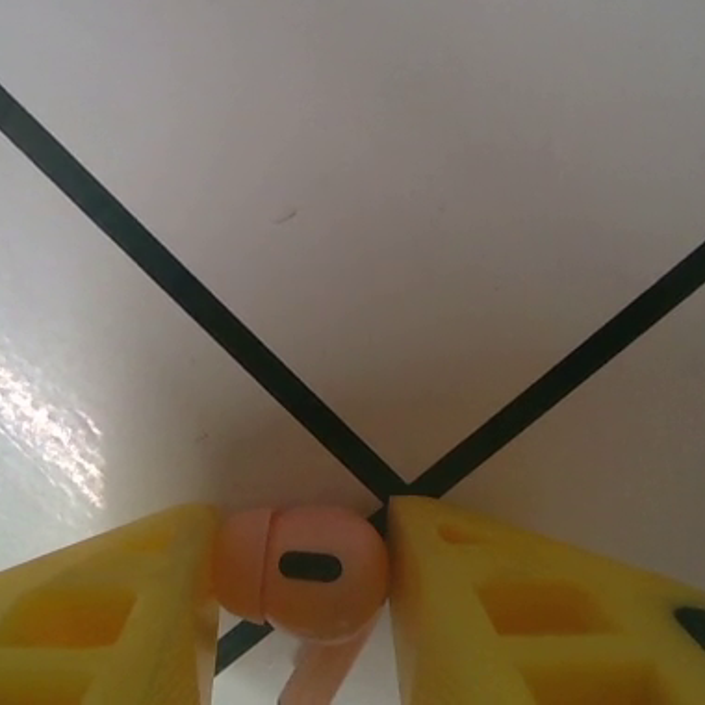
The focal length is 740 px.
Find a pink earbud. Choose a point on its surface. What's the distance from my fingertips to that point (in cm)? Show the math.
Where the fingertips would meet: pixel (301, 538), depth ≈ 9.3 cm
Pink earbud: pixel (305, 570), depth ≈ 8.3 cm
Forward = object depth - fingertip depth = 8.3 - 9.3 = -1.0 cm
Right of the fingertips ≈ 0.0 cm
Down from the fingertips ≈ 0.0 cm
Total distance = sqrt(forward^2 + right^2 + down^2) = sqrt((-1.0)^2 + 0.0^2 + 0.0^2) = 1.0 cm
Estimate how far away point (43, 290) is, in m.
0.089
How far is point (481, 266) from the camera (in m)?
0.085
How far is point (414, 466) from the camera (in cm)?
9.2
